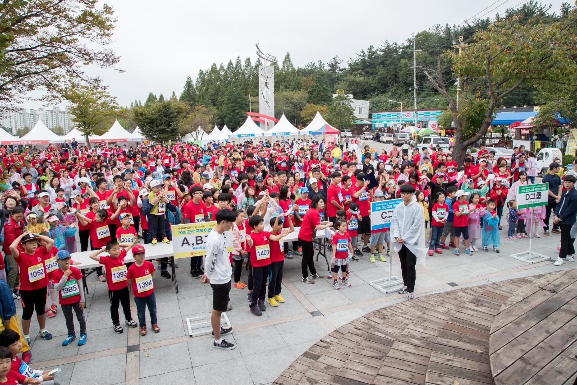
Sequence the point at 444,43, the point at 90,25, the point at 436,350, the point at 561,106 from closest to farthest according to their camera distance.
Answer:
the point at 436,350
the point at 90,25
the point at 561,106
the point at 444,43

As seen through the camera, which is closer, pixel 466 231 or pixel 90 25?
pixel 466 231

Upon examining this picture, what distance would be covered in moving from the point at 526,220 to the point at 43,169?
15714 mm

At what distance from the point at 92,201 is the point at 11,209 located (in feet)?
4.27

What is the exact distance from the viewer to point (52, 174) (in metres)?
12.2

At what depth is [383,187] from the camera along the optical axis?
9383 millimetres

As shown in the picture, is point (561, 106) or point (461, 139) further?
point (561, 106)

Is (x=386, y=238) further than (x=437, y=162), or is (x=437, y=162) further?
(x=437, y=162)

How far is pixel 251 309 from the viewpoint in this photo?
598cm

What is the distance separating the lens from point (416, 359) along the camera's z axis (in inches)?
148

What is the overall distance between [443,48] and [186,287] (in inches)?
2866

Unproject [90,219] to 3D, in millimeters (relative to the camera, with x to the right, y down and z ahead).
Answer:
(-3910, 526, 7102)

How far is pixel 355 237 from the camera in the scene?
26.8 ft

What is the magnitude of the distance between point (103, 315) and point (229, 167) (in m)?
7.71

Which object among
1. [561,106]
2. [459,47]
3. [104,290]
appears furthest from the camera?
[561,106]

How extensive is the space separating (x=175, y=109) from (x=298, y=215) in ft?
129

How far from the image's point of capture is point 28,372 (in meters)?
3.51

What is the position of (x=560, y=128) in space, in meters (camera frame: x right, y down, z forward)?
(22.54, -5.31, 29.80)

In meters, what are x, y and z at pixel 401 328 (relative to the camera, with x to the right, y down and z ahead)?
(1.45, 1.74, 4.59)

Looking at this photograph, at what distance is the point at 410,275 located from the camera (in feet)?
20.2

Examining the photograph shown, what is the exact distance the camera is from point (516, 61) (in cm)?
1254

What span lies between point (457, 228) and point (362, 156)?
853 centimetres

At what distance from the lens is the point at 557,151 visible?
18234 millimetres
